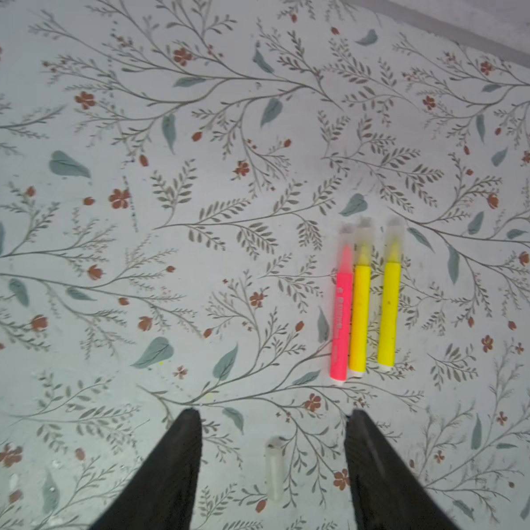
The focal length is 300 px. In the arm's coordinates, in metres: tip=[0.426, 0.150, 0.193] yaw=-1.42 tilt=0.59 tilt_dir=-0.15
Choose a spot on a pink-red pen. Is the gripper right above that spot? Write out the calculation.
Pink-red pen: at (346, 245)
Spot straight below the gripper: (233, 336)
Gap right in the image ≈ 0.110 m
Gap up in the image ≈ 0.079 m
Image right, in the arm's axes = (cos(yaw), sin(yaw)) = (cos(-1.42), sin(-1.42)) = (0.150, -0.989)
Image up, in the arm's axes = (-sin(yaw), cos(yaw)) = (0.989, 0.150)
Move = gap right × image right + gap up × image up = 0.110 × (0.150, -0.989) + 0.079 × (0.989, 0.150) = (0.095, -0.097) m
Target = tip + move = (0.426, 0.150) + (0.095, -0.097) = (0.521, 0.053) m
Distance to move = √(0.095² + (-0.097)²) = 0.136 m
Lined up (within 0.02 m)? 0.136 ≥ 0.02, so no
